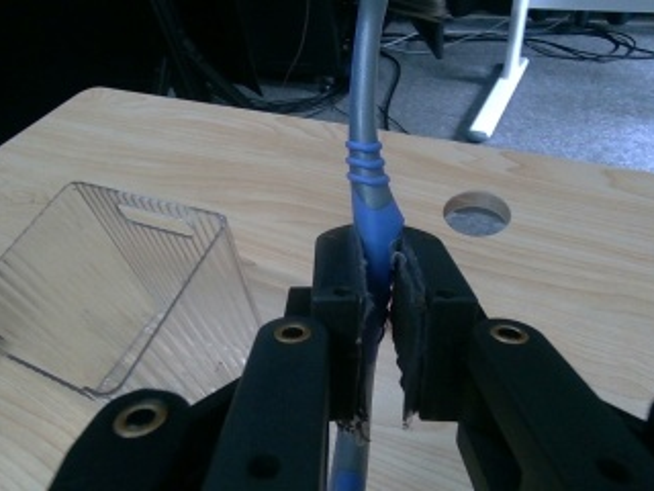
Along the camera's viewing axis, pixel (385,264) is 4.0 inches out.
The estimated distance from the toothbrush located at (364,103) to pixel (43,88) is 53.9 inches.
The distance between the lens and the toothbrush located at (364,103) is 3.7 inches.
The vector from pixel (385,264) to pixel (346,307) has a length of 1.0 inches.
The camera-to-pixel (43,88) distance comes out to 46.1 inches.
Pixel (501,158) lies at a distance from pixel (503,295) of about 5.7 inches.
